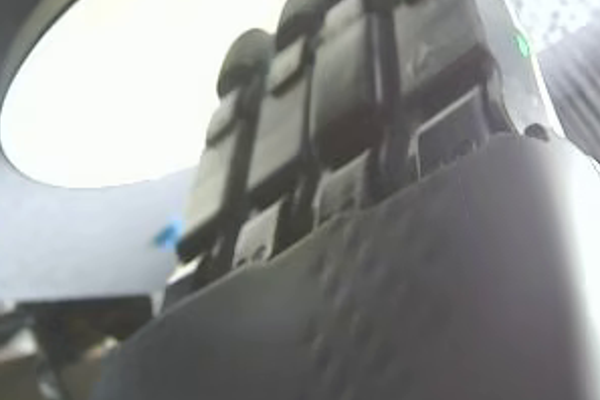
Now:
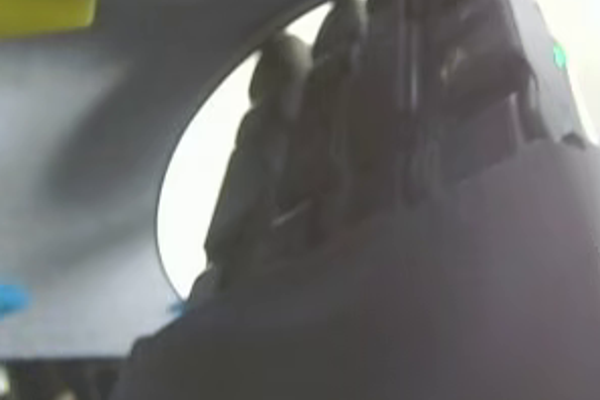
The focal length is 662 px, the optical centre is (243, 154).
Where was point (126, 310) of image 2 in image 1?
[99, 244]
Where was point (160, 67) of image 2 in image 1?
out of view
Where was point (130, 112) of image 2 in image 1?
out of view
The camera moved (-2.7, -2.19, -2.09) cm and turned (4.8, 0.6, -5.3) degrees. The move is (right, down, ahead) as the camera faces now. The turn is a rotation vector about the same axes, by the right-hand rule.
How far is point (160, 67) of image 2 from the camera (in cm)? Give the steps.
In image 1: out of view, so can't triangulate
Depth ≈ 20.7 cm
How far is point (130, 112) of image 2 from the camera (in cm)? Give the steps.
In image 1: out of view, so can't triangulate
Depth ≈ 22.6 cm
